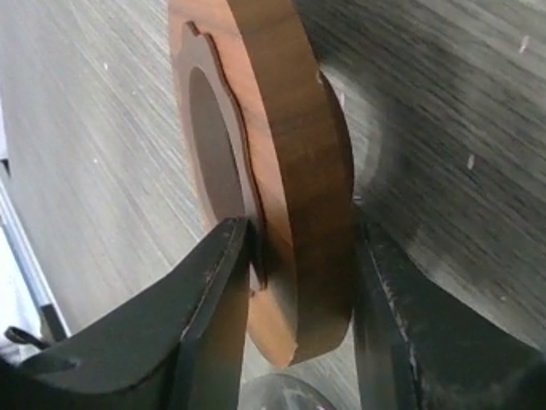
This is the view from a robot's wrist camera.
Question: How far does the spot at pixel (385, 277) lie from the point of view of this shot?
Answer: The z-distance from the camera to the spot at pixel (385, 277) is 10.6 cm.

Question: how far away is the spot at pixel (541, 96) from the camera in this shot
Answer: From where the picture was taken, the spot at pixel (541, 96) is about 11.5 cm away.

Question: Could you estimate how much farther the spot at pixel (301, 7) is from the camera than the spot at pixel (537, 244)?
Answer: Subtracting the depth of the spot at pixel (537, 244) from that of the spot at pixel (301, 7) gives 4.7 cm.

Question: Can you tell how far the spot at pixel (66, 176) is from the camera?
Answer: From where the picture was taken, the spot at pixel (66, 176) is about 46.3 cm away.

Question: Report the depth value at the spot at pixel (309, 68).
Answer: The spot at pixel (309, 68) has a depth from the camera of 12.1 cm.

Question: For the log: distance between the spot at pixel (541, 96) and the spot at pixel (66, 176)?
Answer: The straight-line distance between the spot at pixel (541, 96) and the spot at pixel (66, 176) is 39.3 cm.

